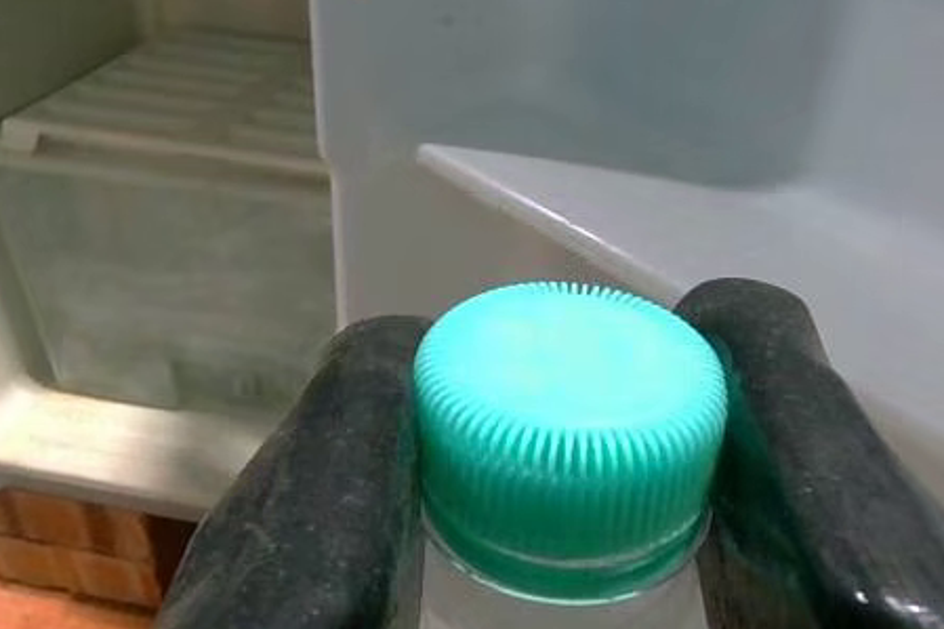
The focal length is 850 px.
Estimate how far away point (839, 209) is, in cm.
24.7
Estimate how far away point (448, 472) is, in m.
0.074
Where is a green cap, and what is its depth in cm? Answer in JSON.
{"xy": [570, 400], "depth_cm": 7.3}
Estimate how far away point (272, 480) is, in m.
0.064
